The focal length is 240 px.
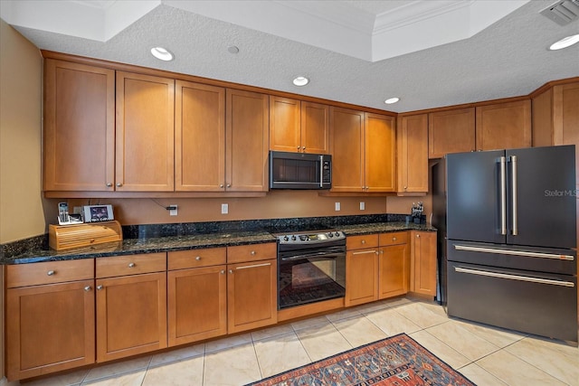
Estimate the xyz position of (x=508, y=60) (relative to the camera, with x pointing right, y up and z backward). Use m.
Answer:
(1.79, 1.08, -1.92)

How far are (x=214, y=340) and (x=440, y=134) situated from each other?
3.46m

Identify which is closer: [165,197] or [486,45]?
[486,45]

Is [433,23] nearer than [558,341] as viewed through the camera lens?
Yes

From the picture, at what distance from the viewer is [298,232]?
2477 mm

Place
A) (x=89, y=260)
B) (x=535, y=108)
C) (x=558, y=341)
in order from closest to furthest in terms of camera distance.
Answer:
1. (x=89, y=260)
2. (x=558, y=341)
3. (x=535, y=108)

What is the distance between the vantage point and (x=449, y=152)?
9.73 ft

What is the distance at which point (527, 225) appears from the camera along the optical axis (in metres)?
2.17

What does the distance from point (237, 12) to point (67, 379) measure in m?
2.83

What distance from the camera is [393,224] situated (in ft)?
10.3

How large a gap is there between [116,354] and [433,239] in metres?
3.25

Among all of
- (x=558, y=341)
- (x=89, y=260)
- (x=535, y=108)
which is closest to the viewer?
(x=89, y=260)

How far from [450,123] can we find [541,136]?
847mm

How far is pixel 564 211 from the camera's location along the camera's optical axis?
2062mm

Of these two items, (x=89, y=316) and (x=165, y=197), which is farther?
(x=165, y=197)

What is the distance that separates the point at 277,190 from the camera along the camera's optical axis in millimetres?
2689

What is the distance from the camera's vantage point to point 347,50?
6.10 feet

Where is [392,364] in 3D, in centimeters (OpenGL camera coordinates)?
(81, -136, -186)

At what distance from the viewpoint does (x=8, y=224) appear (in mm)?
1551

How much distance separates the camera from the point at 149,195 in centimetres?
214

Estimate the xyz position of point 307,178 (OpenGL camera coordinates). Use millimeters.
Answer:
(196, 161, -2621)

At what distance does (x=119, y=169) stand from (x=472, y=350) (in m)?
3.40

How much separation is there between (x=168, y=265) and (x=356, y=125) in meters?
2.56
